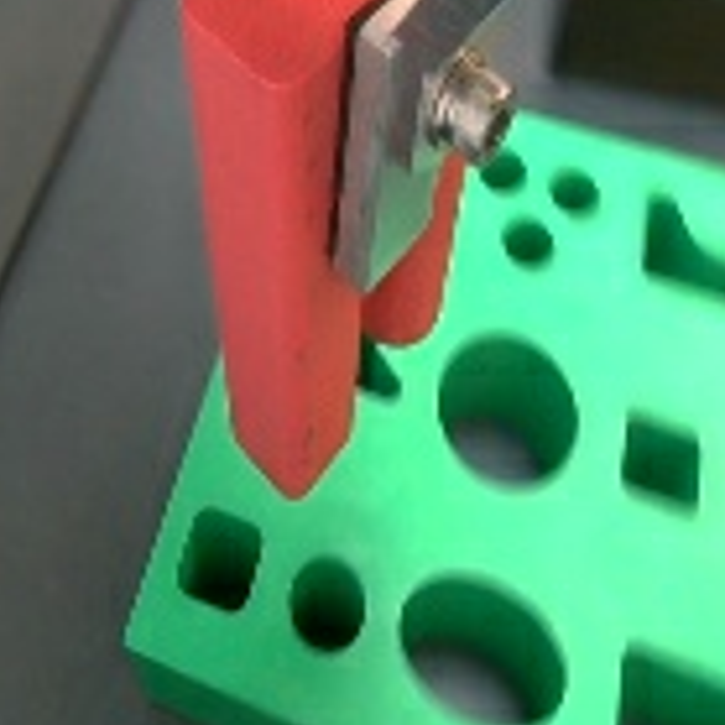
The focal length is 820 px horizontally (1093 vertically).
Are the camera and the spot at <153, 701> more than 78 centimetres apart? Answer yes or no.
no
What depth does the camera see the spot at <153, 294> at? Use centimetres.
about 39.6 centimetres
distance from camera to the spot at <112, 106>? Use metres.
about 0.449 metres
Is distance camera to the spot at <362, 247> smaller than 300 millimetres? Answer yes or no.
yes
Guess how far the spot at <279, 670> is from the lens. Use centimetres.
about 27.5 centimetres
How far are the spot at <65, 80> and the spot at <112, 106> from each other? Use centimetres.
about 2.9 centimetres
